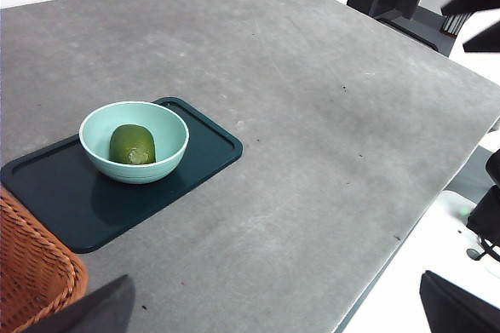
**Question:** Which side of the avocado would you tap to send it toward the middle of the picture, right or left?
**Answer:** left

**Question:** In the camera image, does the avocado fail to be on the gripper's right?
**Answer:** yes

